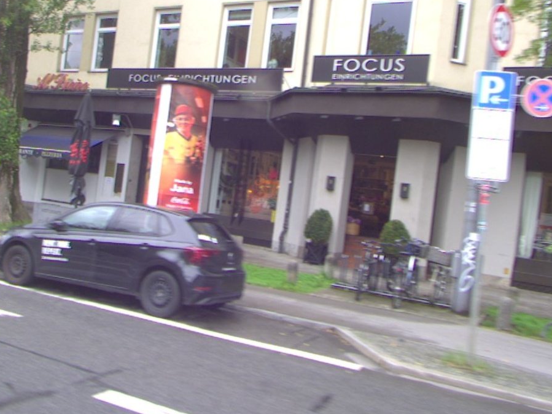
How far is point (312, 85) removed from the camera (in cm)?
1876

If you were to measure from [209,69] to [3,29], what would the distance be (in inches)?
284

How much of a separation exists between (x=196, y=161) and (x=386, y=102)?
16.7ft

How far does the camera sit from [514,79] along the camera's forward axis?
7.11 meters

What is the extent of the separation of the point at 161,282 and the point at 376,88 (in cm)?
917

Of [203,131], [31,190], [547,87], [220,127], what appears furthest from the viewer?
[31,190]

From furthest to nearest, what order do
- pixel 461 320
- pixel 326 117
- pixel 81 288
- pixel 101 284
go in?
pixel 326 117 > pixel 461 320 > pixel 81 288 > pixel 101 284

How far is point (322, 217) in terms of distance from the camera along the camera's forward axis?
1679cm

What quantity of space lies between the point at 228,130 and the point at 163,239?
12.4 metres

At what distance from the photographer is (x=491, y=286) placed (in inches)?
657

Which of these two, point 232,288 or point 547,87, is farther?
point 232,288

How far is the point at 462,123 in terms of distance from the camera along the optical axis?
597 inches

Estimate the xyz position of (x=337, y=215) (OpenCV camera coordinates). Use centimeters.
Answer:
(169, 24, 1725)

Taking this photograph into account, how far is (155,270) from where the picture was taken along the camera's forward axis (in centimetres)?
827

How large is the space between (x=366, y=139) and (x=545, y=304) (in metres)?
5.93

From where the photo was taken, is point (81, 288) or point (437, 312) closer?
point (81, 288)

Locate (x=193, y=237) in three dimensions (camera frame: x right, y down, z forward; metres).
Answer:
(-1.11, 0.39, 8.03)

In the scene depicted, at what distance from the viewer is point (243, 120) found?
1931 centimetres

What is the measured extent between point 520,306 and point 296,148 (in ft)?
28.4

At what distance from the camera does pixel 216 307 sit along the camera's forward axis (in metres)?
9.25

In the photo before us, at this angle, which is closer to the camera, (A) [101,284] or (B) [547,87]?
(B) [547,87]

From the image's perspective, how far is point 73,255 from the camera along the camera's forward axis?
27.7 ft

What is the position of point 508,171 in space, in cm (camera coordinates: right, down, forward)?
(260, -38, 712)
